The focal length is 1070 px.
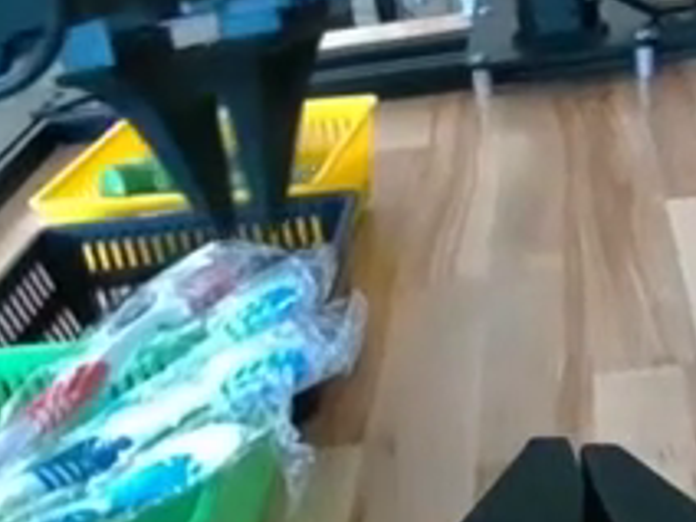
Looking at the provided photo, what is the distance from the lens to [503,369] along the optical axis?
0.428m

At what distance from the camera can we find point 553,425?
38.7 cm

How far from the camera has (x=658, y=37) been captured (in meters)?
0.692

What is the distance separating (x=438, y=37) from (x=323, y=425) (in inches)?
16.75

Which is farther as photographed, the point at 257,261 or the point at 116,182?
the point at 116,182

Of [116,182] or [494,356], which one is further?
[116,182]

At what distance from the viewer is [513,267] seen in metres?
0.502

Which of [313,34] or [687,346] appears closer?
[313,34]

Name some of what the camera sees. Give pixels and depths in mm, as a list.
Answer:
- black basket (27, 313): 488 mm

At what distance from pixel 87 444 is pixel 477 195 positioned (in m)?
0.295

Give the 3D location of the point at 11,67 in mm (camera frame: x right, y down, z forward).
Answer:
(-107, -62, 362)

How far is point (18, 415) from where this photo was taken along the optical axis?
36.2 cm

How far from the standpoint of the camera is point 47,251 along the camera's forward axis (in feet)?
1.684

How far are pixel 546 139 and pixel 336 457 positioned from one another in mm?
295

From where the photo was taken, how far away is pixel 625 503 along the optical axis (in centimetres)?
8.6

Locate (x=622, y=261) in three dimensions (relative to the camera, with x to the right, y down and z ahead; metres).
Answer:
(0.127, 0.000, 0.482)

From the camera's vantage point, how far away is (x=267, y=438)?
1.002ft

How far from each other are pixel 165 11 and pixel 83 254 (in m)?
0.196
